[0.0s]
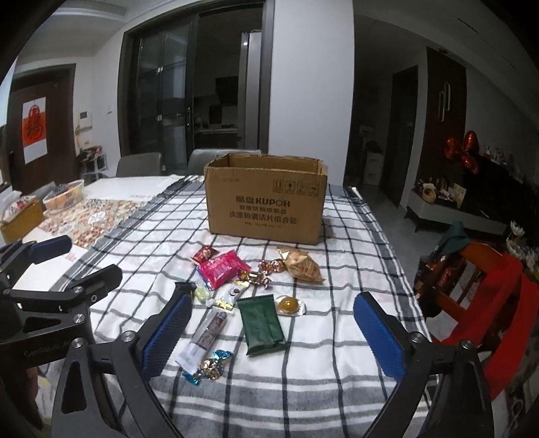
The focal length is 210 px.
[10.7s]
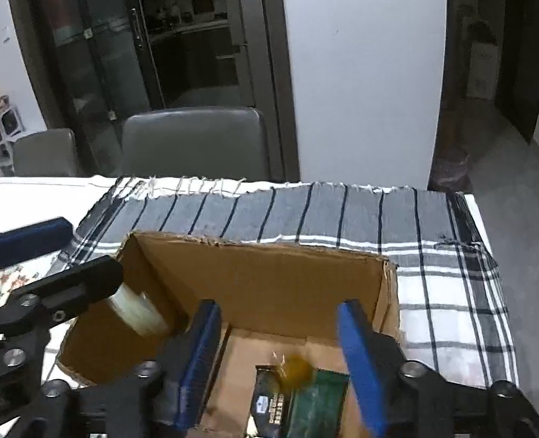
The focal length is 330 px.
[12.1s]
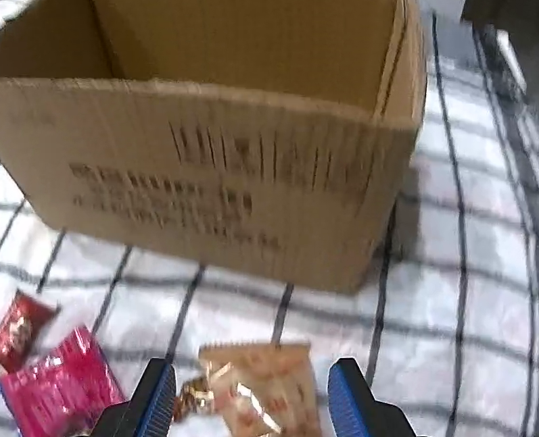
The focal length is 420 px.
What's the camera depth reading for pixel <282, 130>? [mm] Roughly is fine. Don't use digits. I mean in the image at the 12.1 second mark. One hundred fifty millimetres.
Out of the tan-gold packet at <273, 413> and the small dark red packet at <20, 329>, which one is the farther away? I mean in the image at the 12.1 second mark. The small dark red packet.
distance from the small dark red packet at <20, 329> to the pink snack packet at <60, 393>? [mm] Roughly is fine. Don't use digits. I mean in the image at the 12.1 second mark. Fifty-eight millimetres.
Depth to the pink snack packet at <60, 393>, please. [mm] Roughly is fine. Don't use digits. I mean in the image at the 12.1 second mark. Two hundred millimetres.
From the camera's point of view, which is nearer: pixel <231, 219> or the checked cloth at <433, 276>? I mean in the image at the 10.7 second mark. The checked cloth at <433, 276>.
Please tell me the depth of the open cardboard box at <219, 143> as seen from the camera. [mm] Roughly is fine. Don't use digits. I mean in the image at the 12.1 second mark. One hundred sixty-four millimetres.
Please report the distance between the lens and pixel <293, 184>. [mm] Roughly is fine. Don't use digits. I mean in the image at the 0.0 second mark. Three hundred fifty-six millimetres.
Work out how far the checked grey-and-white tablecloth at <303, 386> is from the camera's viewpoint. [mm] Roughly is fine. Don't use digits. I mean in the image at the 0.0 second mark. One hundred seventy-nine millimetres.
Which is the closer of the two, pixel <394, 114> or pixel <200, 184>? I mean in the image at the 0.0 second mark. Pixel <200, 184>.
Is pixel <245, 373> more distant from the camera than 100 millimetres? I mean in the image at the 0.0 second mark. Yes.
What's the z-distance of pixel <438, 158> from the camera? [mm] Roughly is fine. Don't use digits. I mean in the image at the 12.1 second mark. Three hundred thirty-two millimetres.
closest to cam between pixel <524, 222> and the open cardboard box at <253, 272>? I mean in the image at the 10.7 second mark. The open cardboard box at <253, 272>.
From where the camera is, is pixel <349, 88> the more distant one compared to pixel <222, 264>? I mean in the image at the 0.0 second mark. Yes.
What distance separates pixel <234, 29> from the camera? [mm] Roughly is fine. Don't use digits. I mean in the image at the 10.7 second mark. One thousand three hundred forty-one millimetres.
